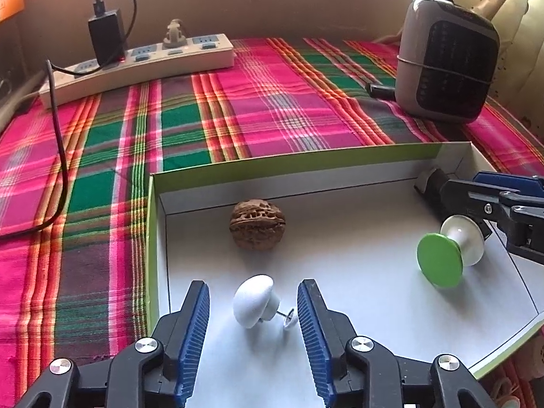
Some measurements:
Using the usual image convention with the origin at the top-left corner, which has a greater row index: the walnut or the white power strip?
A) the walnut B) the white power strip
Answer: A
In top-left-origin pixel coordinates, would checking whether the y of the walnut exceeds the y of the white power strip return true?
A) yes B) no
Answer: A
